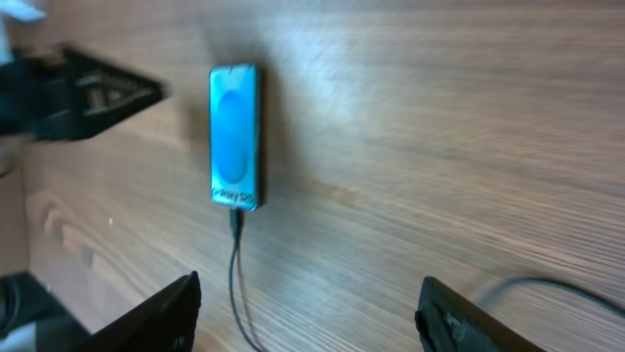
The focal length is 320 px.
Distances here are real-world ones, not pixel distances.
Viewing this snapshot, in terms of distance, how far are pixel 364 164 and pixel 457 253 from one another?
9.5 cm

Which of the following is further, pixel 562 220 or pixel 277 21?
pixel 277 21

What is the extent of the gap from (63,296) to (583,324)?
0.844m

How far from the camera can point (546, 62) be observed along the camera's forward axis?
0.622 feet

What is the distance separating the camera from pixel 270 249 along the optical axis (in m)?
0.325

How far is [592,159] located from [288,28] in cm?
24.5

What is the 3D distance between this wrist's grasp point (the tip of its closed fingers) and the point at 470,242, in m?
0.172

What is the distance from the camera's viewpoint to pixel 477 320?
0.066 m

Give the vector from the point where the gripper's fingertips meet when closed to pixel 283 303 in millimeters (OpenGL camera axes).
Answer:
(-26, -97, -229)

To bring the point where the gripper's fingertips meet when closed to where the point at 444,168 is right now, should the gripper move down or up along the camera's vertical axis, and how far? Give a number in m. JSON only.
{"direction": "up", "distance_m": 0.039}

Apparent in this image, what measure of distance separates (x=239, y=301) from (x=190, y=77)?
263 millimetres

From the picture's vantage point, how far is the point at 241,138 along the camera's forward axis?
31.7 centimetres

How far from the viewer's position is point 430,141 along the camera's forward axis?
0.757 ft

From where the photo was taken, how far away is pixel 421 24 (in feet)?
0.740

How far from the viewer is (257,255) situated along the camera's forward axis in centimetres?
33.7

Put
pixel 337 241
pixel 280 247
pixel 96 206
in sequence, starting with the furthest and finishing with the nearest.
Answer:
pixel 96 206 > pixel 280 247 > pixel 337 241

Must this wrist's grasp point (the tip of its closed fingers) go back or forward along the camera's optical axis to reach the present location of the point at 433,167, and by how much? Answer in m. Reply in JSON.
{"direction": "forward", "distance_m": 0.137}

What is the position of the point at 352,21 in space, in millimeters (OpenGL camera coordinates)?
(34, 124, -254)

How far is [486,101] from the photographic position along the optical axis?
20.9cm

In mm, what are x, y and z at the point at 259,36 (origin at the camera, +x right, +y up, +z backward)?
(-49, 134, -306)

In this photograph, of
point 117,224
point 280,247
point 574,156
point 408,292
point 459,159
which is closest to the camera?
point 574,156

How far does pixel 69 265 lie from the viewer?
2.044ft

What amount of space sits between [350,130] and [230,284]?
228 mm

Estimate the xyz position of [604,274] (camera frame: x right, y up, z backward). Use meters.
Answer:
(0.174, -0.058, -0.185)

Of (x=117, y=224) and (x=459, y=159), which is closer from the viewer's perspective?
(x=459, y=159)

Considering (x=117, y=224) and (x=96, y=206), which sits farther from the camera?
(x=96, y=206)

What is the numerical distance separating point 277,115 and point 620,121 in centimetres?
24.2
